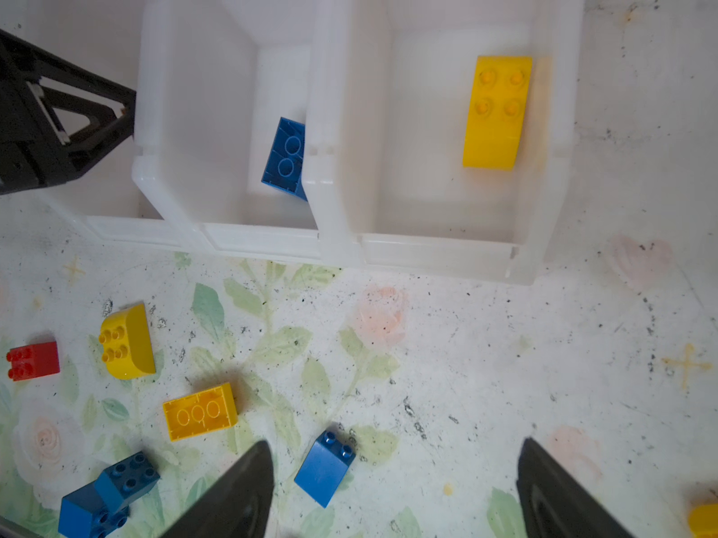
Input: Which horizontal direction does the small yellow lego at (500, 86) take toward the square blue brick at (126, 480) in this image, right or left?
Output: left
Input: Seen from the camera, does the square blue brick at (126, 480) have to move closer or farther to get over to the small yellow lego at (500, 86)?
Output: closer
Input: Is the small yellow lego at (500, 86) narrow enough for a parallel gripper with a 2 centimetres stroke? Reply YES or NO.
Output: NO
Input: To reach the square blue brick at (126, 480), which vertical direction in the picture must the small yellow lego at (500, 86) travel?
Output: down
